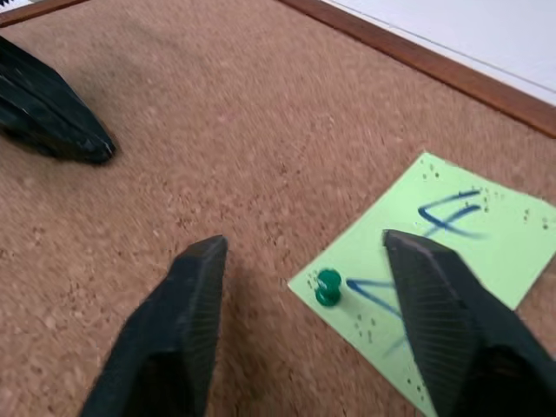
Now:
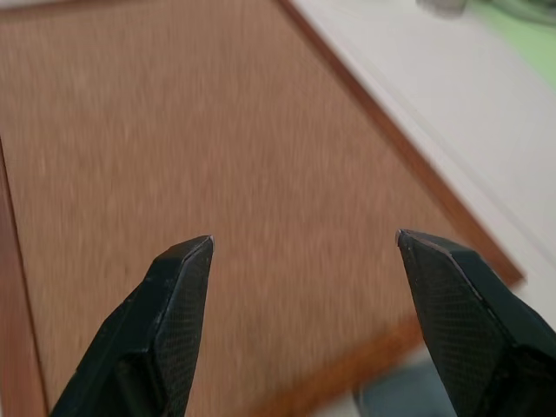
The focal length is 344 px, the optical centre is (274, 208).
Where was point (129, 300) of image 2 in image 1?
on the gripper
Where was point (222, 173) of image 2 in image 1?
[221, 232]
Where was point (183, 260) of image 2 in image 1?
on the gripper
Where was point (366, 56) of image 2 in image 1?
[381, 25]
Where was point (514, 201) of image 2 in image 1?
out of view
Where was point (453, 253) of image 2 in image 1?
on the gripper
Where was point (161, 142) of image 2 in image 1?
[105, 206]
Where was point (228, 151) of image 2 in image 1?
[222, 193]
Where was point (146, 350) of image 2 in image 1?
on the gripper
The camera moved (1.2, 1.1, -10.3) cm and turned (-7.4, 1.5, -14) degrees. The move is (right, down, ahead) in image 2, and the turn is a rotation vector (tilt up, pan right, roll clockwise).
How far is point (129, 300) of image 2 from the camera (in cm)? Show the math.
Match in image 1: it moves with the camera, so can't triangulate
Estimated depth ≈ 6.8 cm
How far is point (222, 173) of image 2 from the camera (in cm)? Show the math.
Match in image 1: (221, 232)
Lens distortion: small
Without the rotation = (221, 232) rotated by (7.4, -1.5, 14) degrees = (213, 173)
Disparity in x = 213 - 222 = -9 px, too small to triangulate
Estimated depth ≈ 22.2 cm
